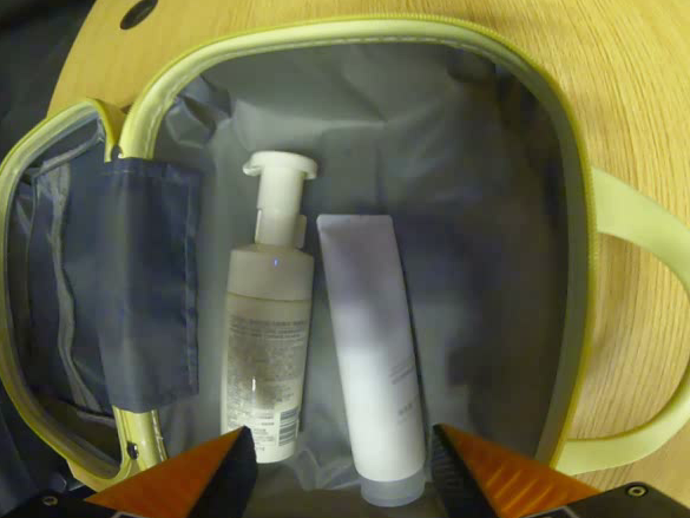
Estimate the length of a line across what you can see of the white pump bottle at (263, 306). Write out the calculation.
Physical size ≈ 4.4 cm
Opposite edges: (224, 304), (311, 309)
Size in the image = √((311 − 224)² + (309 − 304)²) = 87 px
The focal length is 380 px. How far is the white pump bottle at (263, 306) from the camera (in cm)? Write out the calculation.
Distance = focal length × physical size ÷ size in the image = 380 × 4.4 ÷ 87 = 19.2 cm
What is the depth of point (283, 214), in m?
0.188
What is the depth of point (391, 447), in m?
0.167
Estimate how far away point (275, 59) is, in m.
0.166
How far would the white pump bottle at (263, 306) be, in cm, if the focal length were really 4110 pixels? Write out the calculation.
Distance = focal length × physical size ÷ size in the image = 4110 × 4.4 ÷ 87 = 207.9 cm
